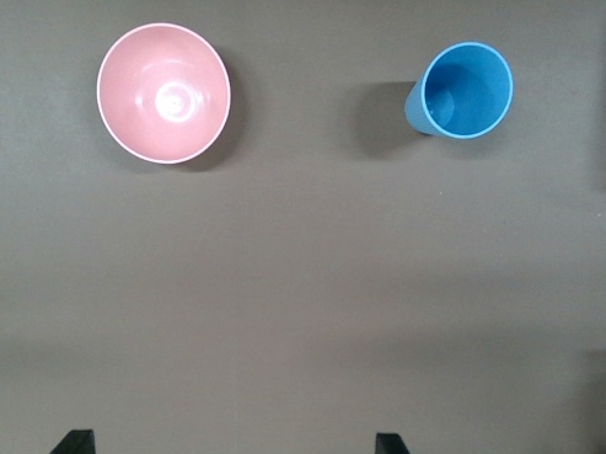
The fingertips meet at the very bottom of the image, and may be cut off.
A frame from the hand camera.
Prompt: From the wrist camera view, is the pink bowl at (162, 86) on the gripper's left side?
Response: yes

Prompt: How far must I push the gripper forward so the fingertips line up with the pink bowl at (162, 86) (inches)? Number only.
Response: 15.0

